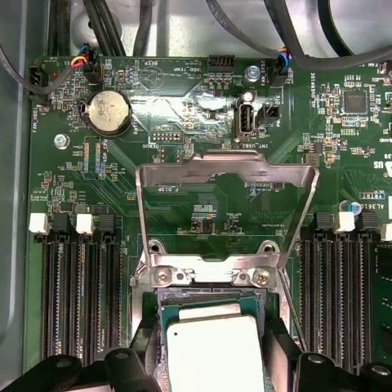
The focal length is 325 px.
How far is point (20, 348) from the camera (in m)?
0.153
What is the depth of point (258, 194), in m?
0.159
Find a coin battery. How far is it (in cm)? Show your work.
Location: (108, 111)
Opposite edges: (93, 94), (123, 132)
Size in pixels = sqrt((123 - 93)**2 + (132 - 94)**2) = 48 px
True size ~ 2.4 cm
Distance from the camera = focal length * true size / size in pixels = 325 * 2.4 / 48 = 16.2 cm
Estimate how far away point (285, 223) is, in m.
0.159
